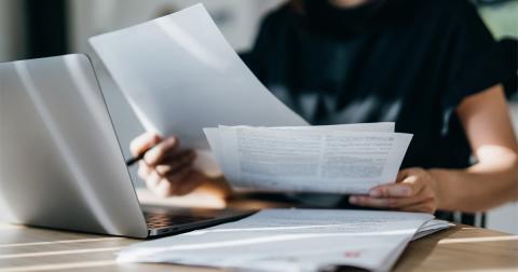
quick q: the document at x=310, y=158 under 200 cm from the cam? Yes
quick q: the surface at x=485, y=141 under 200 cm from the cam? Yes
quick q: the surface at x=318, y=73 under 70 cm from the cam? No
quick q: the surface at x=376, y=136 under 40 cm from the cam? No
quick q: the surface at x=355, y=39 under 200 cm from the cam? Yes
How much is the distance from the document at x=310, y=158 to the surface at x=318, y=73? 49.1 cm
